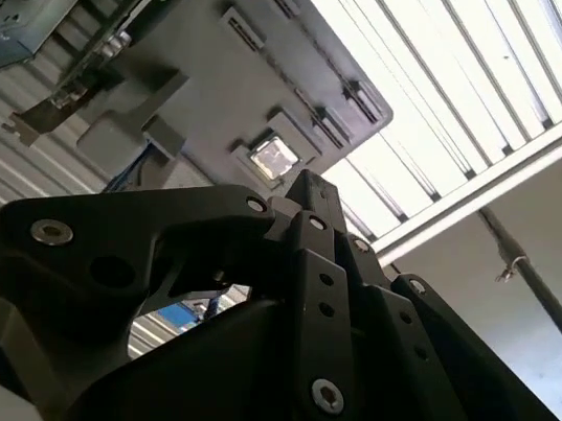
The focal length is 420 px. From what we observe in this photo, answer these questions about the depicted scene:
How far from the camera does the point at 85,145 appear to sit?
0.237 metres

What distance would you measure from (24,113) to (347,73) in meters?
0.234

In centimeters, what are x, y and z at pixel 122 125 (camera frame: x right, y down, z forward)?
(-8.9, -4.8, 23.6)

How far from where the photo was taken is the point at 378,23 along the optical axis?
326 mm

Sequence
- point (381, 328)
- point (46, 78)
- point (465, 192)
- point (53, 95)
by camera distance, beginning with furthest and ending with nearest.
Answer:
point (465, 192), point (46, 78), point (53, 95), point (381, 328)

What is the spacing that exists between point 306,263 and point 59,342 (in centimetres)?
4.9

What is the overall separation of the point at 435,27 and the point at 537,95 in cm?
11.3

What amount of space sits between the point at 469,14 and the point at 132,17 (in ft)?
0.826

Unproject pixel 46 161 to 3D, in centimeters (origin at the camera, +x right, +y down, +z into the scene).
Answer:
(-22.6, -4.8, 40.6)

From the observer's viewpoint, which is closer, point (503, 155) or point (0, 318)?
point (0, 318)

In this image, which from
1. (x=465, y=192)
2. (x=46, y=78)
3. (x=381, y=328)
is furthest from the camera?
(x=465, y=192)

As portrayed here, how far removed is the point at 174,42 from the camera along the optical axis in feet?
1.093

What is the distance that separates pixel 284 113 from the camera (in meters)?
0.355

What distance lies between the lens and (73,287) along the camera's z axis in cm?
6.5

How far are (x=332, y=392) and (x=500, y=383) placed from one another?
44 mm

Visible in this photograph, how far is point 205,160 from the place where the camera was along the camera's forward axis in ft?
1.276

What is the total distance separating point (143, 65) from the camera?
345 millimetres

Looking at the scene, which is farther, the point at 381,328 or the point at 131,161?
the point at 131,161

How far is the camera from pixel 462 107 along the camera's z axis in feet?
1.175

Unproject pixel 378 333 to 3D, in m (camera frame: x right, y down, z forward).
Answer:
(0.021, 0.026, 0.087)

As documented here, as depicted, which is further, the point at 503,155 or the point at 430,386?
the point at 503,155

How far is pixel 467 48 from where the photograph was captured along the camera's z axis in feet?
1.089

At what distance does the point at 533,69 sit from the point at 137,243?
14.79 inches
